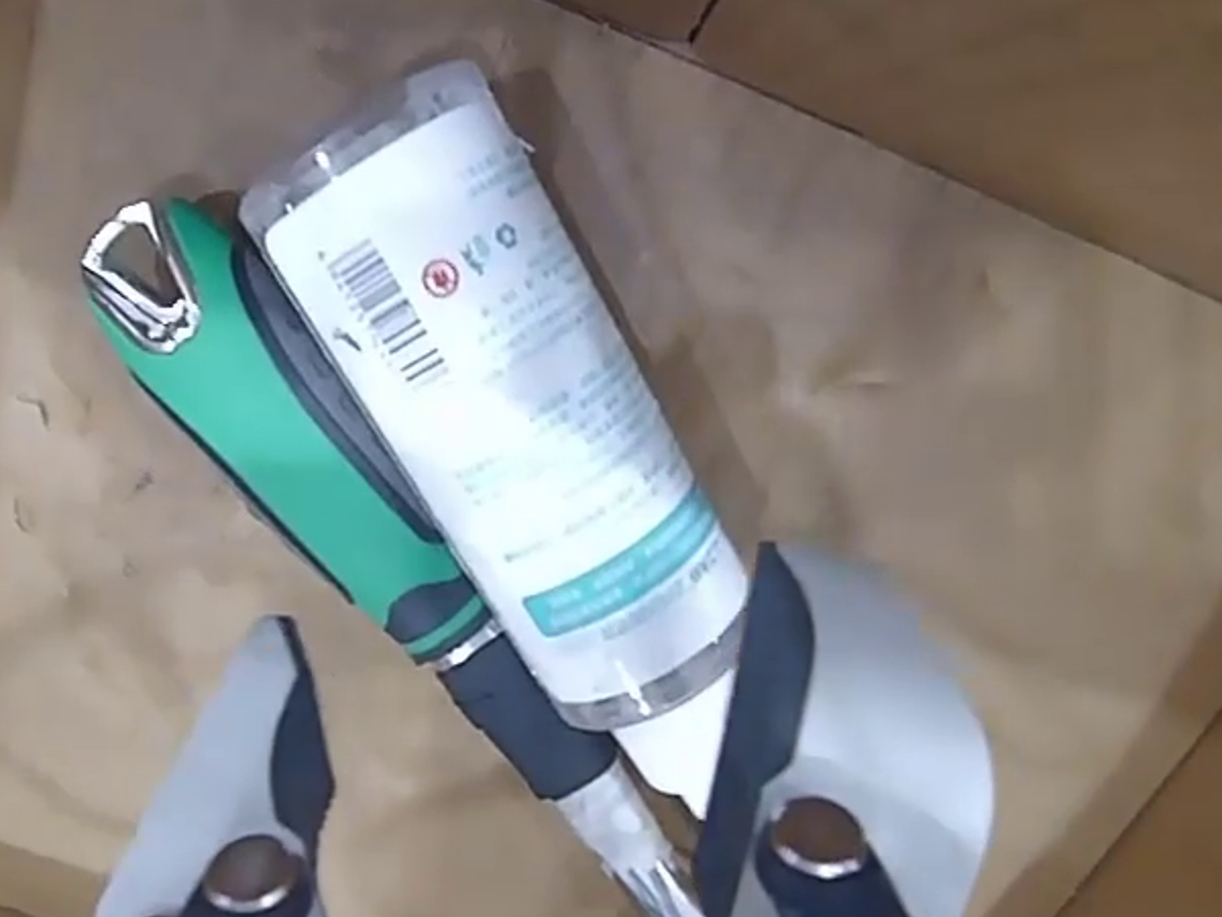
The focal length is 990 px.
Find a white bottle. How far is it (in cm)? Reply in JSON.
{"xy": [416, 239], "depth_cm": 12.9}
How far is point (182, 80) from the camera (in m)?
0.16
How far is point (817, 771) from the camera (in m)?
0.09
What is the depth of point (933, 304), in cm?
17.0
